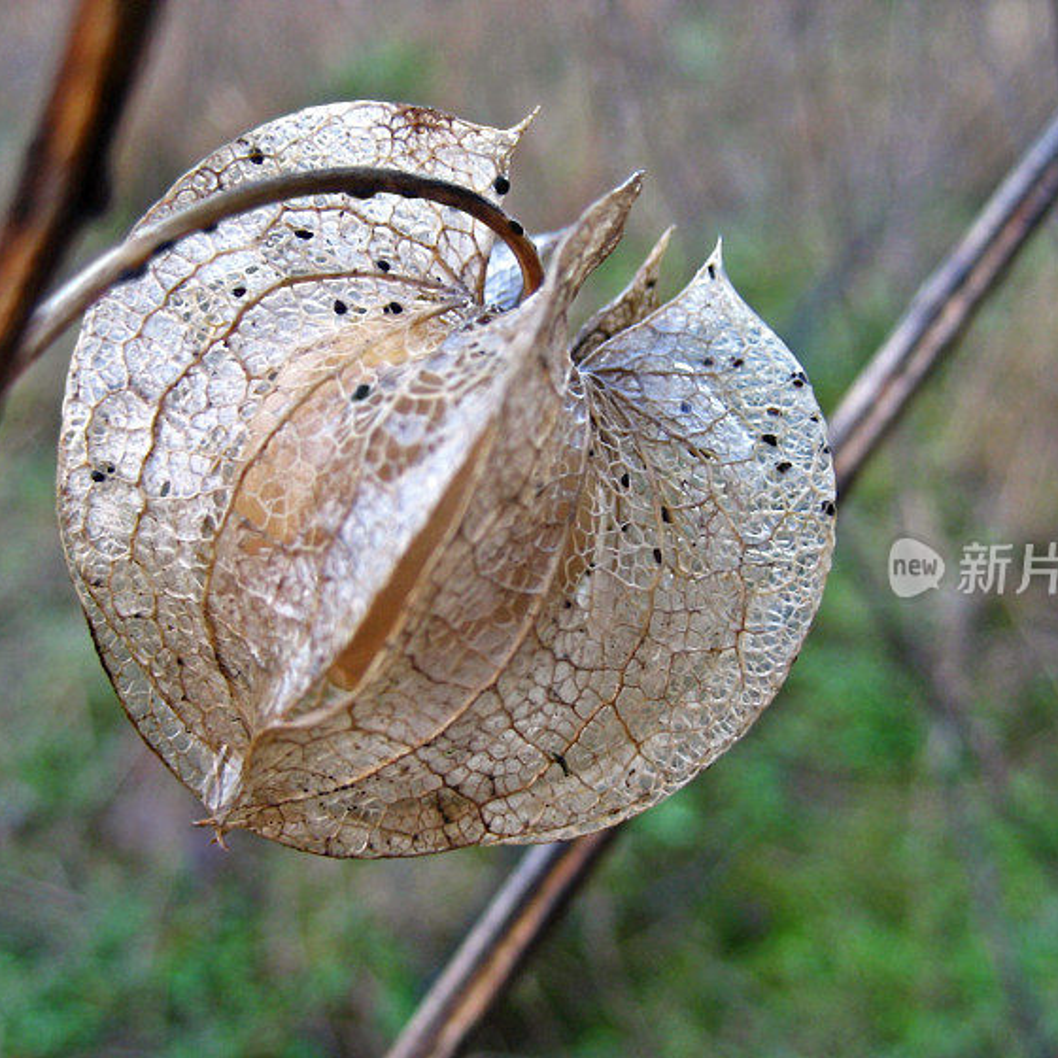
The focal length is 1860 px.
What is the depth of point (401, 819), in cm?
7.9
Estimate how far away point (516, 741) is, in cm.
7.9
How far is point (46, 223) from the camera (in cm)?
5.2
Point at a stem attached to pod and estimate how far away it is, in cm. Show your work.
Location: (248, 201)
Endpoints: (33, 314), (501, 208)
Span in pixels = √((501 − 33)² + (314 − 208)²) = 480 px
Physical span ≈ 1.6 cm
Distance = focal length × physical span / span in pixels = 1860 × 1.6 / 480 = 6.2 cm
